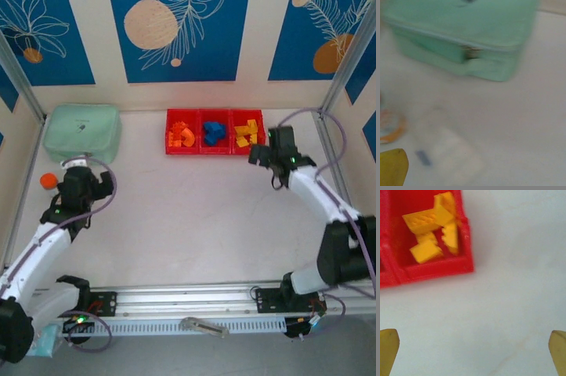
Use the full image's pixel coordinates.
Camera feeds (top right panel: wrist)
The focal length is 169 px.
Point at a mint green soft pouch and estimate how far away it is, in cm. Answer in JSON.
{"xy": [462, 39], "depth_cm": 25.4}
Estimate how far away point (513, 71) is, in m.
0.317
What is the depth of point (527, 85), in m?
0.323
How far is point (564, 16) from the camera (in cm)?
43.9
